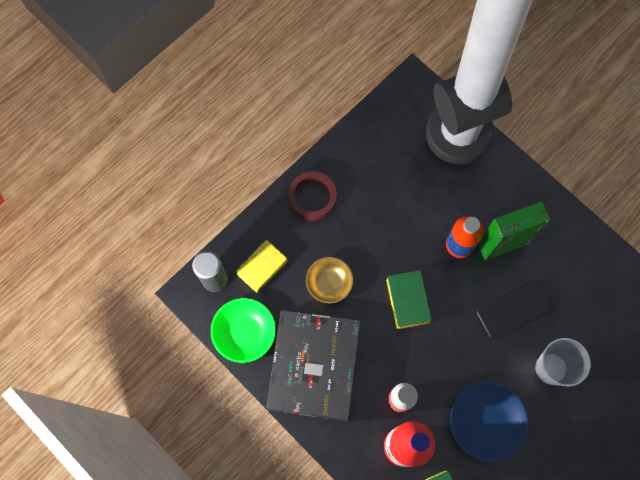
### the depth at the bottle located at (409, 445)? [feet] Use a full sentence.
The bottle located at (409, 445) sits 4.5 feet from the camera.

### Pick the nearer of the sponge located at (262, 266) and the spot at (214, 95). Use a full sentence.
Comparing how far the sponge located at (262, 266) and the spot at (214, 95) are from the camera, the nearer is the sponge located at (262, 266).

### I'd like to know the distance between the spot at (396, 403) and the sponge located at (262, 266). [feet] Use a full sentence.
The spot at (396, 403) and the sponge located at (262, 266) sit about 1.3 feet from each other.

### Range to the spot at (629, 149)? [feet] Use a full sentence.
Looking through the camera, the spot at (629, 149) is about 9.0 feet away.

